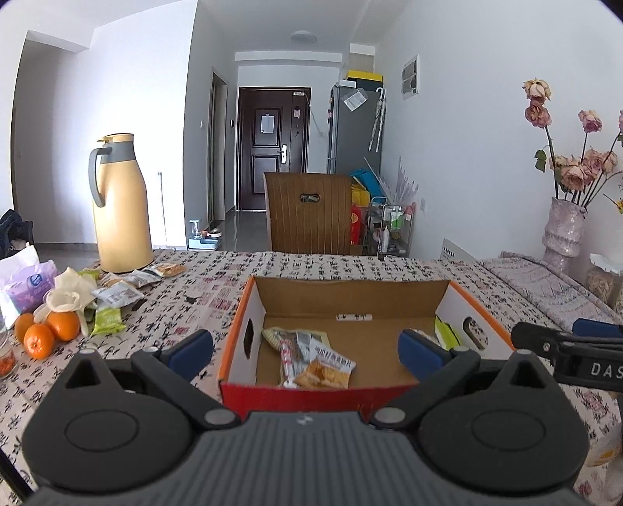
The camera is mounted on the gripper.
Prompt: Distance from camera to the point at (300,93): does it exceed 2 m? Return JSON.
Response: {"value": true}

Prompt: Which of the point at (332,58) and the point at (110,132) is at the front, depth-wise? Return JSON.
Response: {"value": "point at (110,132)"}

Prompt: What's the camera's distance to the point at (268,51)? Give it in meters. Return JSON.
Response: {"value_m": 3.59}

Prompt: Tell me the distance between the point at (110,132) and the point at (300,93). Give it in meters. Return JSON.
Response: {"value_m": 2.99}

